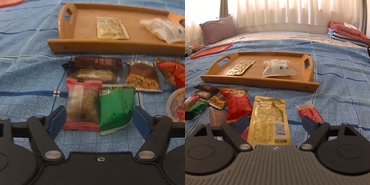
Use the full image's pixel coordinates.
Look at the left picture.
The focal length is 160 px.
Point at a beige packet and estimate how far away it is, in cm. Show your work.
Position in the image: (111, 28)
Edge pixels: (96, 28), (125, 28)
Apparent span = 125 − 96 = 29 px
Physical span ≈ 6.6 cm
Distance = focal length × physical span ÷ apparent span = 160 × 6.6 ÷ 29 = 36.4 cm
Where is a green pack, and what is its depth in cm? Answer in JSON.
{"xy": [116, 106], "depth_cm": 16.7}
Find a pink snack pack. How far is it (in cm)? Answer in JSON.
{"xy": [82, 104], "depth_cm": 17.3}
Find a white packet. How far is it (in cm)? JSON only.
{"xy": [166, 31], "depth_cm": 32.3}
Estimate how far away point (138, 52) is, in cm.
29.0
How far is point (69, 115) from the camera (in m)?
0.167
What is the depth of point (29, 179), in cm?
4.2
